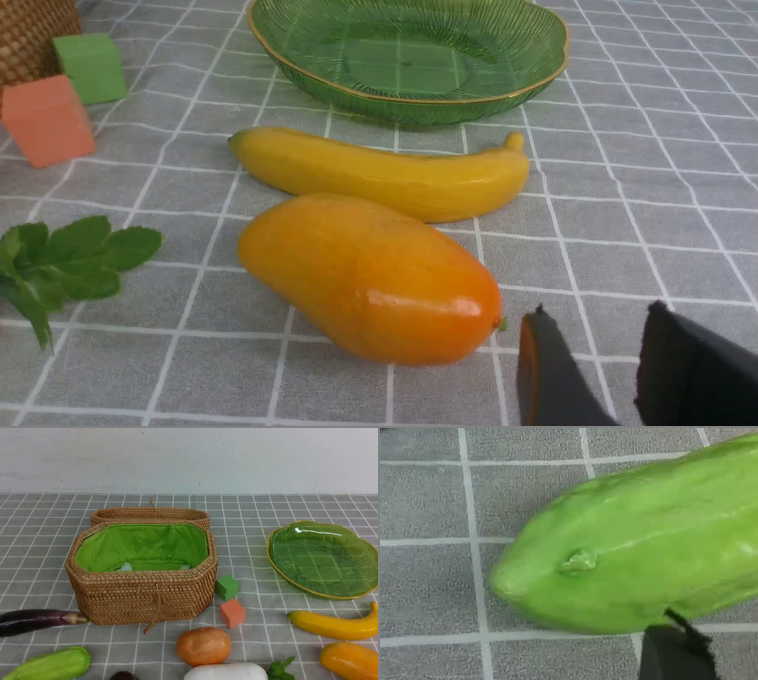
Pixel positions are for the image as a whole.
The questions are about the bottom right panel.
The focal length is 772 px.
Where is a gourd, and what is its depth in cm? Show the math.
Position in the image: (671, 536)
Edges: (650, 462), (695, 616)
Size in the image = √((695 - 650)² + (616 - 462)²) = 160 px
Actual size ≈ 4.8 cm
Distance from the camera = focal length × actual size / size in the image = 772 × 4.8 / 160 = 23.2 cm
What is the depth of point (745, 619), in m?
0.25
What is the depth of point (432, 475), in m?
0.29
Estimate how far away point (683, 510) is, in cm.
22.5
